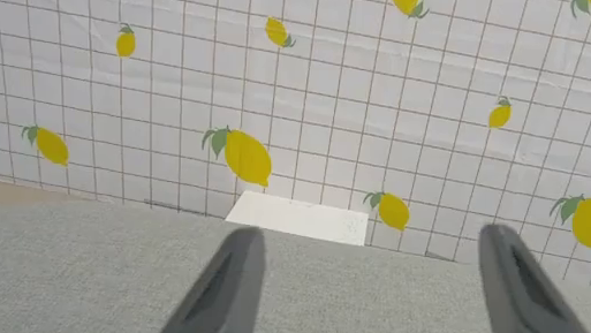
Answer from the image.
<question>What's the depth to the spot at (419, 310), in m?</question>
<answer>About 0.363 m.</answer>
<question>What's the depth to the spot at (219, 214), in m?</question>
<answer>About 1.012 m.</answer>
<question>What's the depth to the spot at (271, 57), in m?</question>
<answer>About 0.892 m.</answer>
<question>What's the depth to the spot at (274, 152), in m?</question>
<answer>About 0.951 m.</answer>
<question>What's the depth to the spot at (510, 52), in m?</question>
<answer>About 0.824 m.</answer>
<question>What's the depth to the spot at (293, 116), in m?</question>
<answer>About 0.922 m.</answer>
